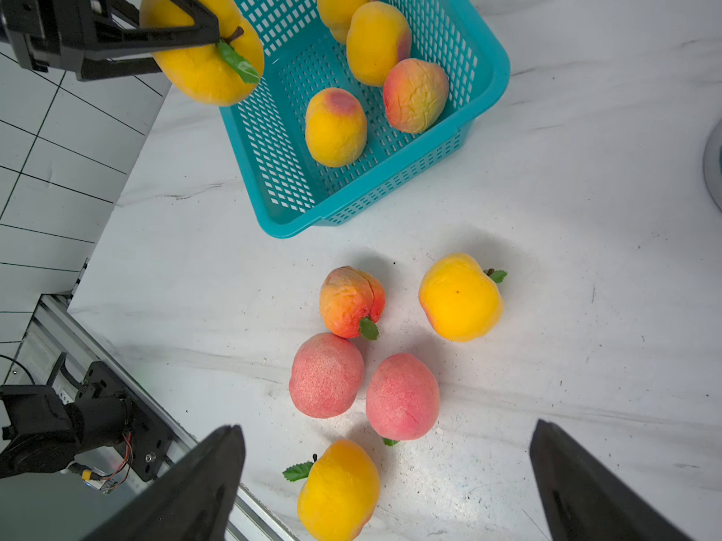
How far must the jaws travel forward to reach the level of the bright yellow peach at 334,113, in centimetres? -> 30.5 centimetres
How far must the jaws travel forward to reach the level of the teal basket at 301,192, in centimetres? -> 31.4 centimetres
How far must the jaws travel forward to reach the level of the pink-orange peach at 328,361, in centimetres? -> 16.4 centimetres
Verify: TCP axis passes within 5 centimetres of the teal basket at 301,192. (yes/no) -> no
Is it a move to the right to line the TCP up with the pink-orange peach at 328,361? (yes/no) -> no
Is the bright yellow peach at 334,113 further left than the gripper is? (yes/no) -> yes
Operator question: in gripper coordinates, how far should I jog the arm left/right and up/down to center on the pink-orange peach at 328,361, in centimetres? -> left 5.7 centimetres / down 11.8 centimetres
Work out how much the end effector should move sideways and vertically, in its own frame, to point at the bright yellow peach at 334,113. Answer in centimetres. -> left 5.8 centimetres / up 8.3 centimetres
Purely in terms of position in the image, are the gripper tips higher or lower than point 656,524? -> higher
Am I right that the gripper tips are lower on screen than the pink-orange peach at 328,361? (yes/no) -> yes
